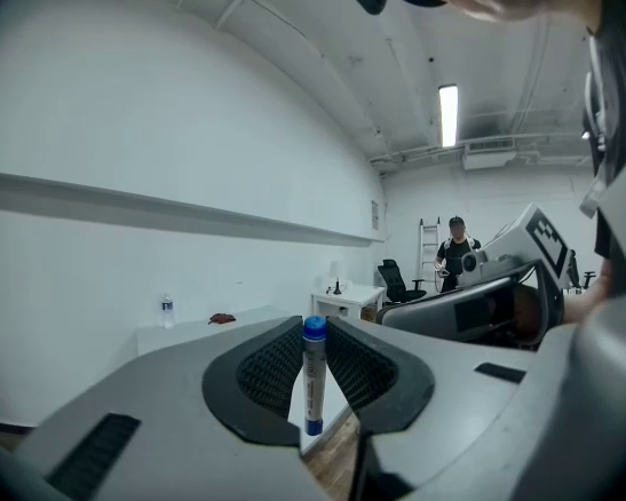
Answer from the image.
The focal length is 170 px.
**Question:** Tell which is farther away: the point at (450, 208) or the point at (353, 146).
**Answer:** The point at (450, 208) is the farther one.

**Question:** Of the point at (284, 312) and the point at (176, 110), which is a longer way from the camera?
**Answer:** That's the point at (284, 312).

**Question:** Between the point at (254, 279) and the blue cap at (315, 329), which is at greater depth? (Use "absent" if it's out of view.)
**Answer:** The farther one is the point at (254, 279).

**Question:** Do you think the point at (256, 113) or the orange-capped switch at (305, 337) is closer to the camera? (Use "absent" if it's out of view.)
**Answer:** absent

